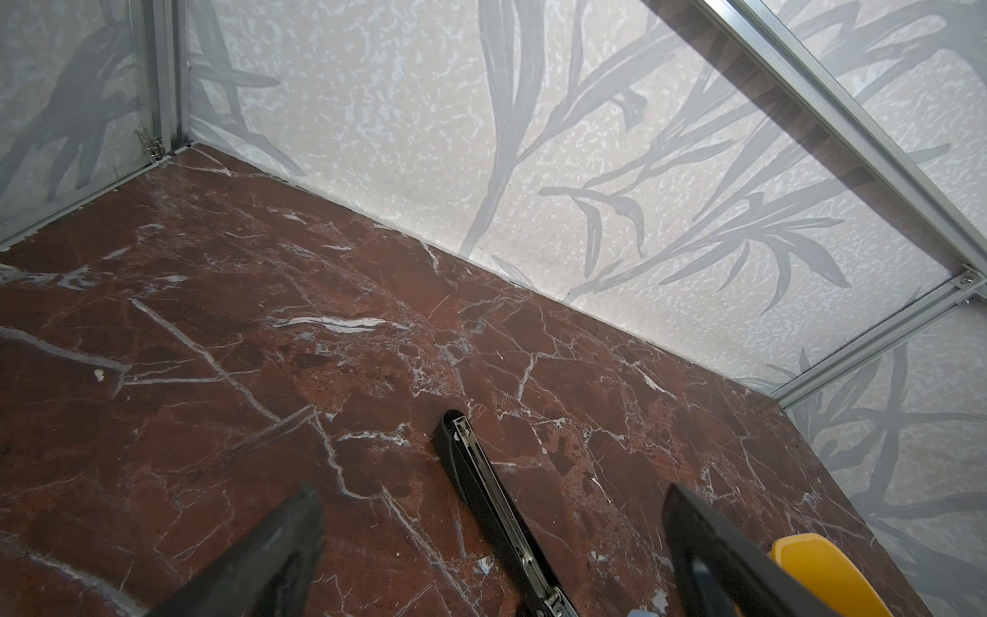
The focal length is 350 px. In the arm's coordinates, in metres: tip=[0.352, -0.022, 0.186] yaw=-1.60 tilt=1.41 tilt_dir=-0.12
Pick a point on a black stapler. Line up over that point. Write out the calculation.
Black stapler: pixel (475, 470)
Spot straight below the gripper: below the picture
Offset right in the picture ≈ 0.067 m
Offset up in the picture ≈ 0.099 m
Picture right, in the arm's axes = (cos(yaw), sin(yaw)) = (cos(-1.60), sin(-1.60)) = (-0.029, -1.000)
Picture up, in the arm's axes = (-sin(yaw), cos(yaw)) = (1.000, -0.029)
Move = offset right × picture right + offset up × picture up = 0.067 × (-0.029, -1.000) + 0.099 × (1.000, -0.029) = (0.097, -0.070) m
Goal = tip + move = (0.352, -0.022) + (0.097, -0.070) = (0.449, -0.092) m
Distance to move = √(0.097² + (-0.070)²) = 0.120 m
Lined up before moving (within 0.02 m)? 0.120 ≥ 0.02, so no
